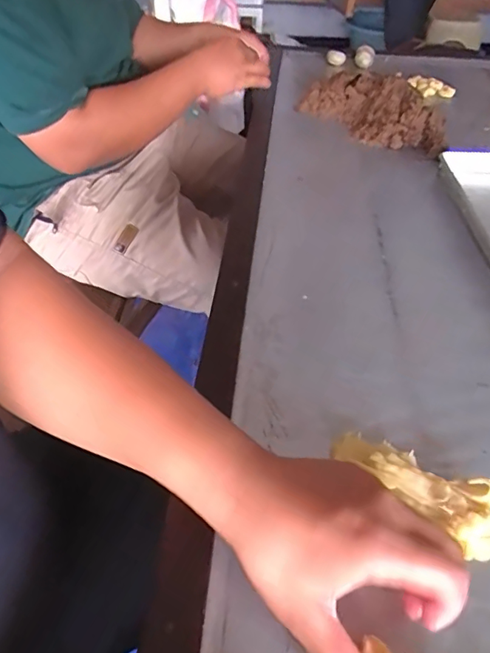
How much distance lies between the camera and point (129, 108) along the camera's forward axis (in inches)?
27.91

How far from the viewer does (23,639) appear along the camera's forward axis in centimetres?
34.3

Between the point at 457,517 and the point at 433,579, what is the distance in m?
0.083

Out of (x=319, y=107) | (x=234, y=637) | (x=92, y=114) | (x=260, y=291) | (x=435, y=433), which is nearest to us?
(x=234, y=637)

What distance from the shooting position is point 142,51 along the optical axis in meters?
1.034

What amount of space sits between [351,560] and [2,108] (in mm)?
682

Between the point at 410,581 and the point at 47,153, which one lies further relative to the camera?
the point at 47,153

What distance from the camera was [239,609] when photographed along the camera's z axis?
293 mm

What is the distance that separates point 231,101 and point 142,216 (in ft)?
5.275

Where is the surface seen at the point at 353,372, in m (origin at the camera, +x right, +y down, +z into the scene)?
(0.099, 0.042, 0.436)

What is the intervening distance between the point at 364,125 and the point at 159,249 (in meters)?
0.400

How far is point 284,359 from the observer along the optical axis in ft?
1.462

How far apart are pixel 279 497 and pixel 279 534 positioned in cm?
1.9

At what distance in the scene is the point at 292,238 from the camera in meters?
0.597

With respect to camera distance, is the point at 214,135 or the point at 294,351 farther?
the point at 214,135

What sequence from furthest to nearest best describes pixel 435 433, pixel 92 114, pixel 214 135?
pixel 214 135 > pixel 92 114 > pixel 435 433

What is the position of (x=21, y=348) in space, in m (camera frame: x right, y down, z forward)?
(-0.148, 0.014, 0.322)

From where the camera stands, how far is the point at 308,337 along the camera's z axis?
47.0 cm

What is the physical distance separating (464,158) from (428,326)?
37.0 cm

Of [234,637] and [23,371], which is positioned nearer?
[234,637]

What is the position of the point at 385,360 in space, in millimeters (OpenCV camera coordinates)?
(132, 32, 447)

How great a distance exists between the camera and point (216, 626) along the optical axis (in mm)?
289

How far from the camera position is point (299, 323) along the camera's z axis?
1.595ft
